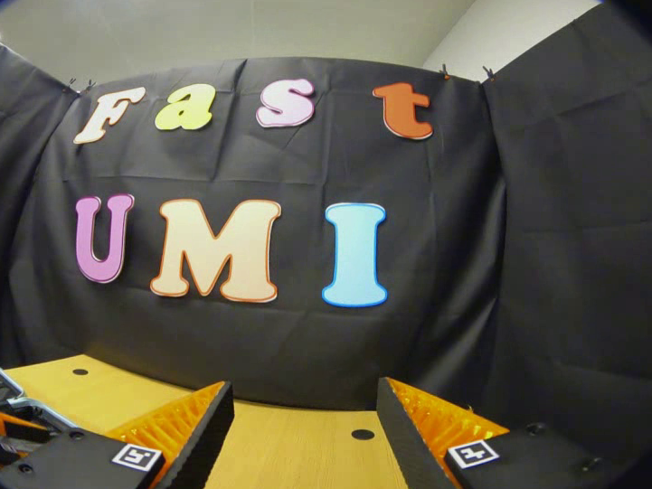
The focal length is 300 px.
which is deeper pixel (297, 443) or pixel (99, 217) pixel (99, 217)
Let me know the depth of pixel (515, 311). 72.1 centimetres
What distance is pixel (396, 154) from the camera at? 84.9 centimetres
